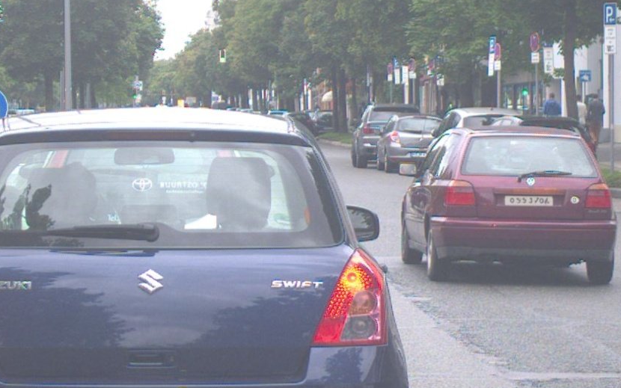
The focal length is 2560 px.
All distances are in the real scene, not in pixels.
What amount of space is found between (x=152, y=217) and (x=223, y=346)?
2.00 ft

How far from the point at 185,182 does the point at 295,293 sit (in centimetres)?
49

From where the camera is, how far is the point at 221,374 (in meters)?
7.89

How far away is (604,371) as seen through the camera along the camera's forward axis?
15.1 meters

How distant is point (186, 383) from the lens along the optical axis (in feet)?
25.9

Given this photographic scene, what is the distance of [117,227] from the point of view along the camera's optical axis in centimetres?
804

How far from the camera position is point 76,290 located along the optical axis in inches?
312

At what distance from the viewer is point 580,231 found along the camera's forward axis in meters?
21.8

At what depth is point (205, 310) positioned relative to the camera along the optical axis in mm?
7906

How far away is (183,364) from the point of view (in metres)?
7.87

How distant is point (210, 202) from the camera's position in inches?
319

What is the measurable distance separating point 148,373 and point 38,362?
13.4 inches

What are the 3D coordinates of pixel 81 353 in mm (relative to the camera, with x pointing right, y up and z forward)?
(-701, -487, 7859)

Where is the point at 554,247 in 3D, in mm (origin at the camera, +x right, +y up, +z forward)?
(2059, -444, 21858)

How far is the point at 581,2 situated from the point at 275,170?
4498 centimetres

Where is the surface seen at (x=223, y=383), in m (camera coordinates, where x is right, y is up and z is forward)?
(-0.27, -0.58, 7.90)

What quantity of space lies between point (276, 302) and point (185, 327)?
11.6 inches
